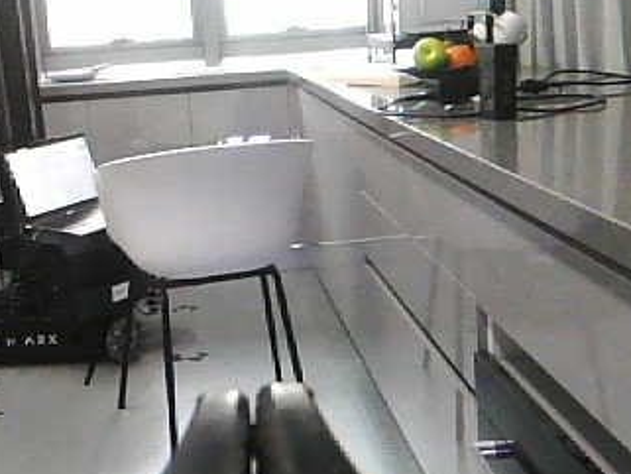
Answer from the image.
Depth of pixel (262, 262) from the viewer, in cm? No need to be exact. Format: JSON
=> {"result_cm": 238}
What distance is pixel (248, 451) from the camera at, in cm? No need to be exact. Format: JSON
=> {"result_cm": 10}
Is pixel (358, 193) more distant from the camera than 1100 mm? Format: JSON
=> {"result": true}
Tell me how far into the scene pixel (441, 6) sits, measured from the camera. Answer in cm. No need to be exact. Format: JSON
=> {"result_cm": 323}
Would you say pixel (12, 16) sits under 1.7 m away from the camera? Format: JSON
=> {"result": false}
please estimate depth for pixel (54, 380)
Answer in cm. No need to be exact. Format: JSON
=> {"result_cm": 298}
